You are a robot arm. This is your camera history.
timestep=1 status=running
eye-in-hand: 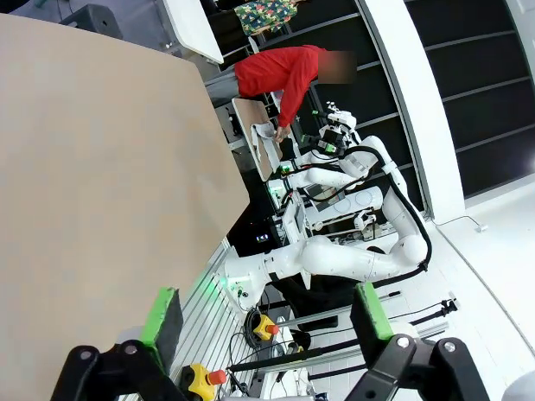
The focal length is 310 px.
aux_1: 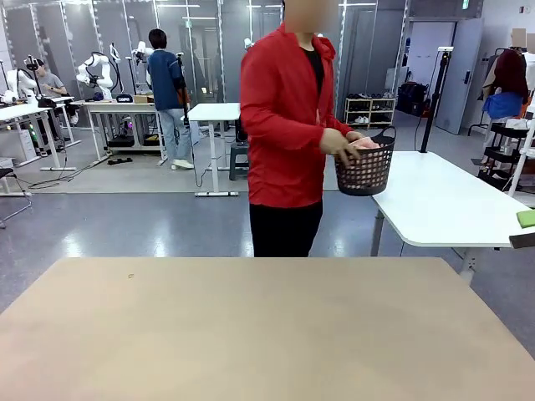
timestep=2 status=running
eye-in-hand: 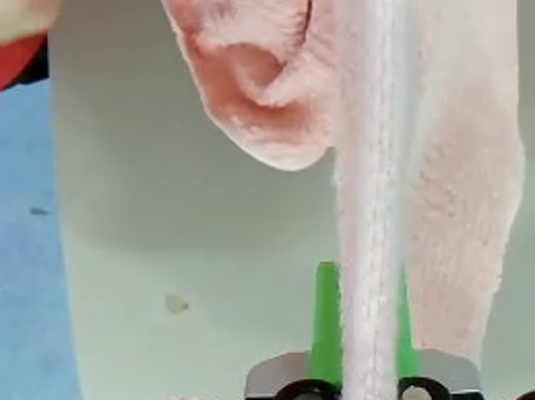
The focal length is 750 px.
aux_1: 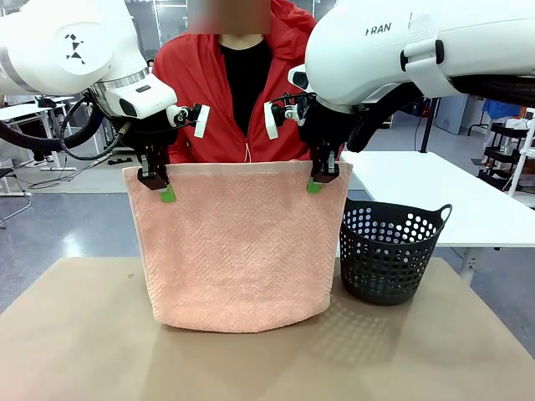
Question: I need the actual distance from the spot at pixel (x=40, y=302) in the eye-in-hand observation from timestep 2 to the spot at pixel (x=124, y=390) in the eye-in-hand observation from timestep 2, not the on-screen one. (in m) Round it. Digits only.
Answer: 1.3

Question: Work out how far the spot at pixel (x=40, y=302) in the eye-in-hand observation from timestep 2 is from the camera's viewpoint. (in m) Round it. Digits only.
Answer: 1.8

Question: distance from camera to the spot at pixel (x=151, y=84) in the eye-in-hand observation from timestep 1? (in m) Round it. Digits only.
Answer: 0.7

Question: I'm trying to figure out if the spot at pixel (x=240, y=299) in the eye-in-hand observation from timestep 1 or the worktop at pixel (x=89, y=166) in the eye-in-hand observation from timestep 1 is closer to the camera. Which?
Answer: worktop at pixel (x=89, y=166) in the eye-in-hand observation from timestep 1

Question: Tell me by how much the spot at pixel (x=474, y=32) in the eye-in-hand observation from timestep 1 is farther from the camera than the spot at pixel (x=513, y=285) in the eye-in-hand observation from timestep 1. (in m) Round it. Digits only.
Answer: 0.9

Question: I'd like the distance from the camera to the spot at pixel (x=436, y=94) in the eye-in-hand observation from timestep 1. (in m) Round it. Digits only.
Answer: 3.5

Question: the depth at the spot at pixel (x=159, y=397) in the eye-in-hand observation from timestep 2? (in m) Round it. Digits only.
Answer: 0.6

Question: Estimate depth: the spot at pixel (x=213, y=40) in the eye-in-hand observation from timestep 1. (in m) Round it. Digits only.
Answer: 1.5

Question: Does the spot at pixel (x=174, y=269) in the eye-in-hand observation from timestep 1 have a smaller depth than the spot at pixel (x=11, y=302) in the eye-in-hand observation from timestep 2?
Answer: yes

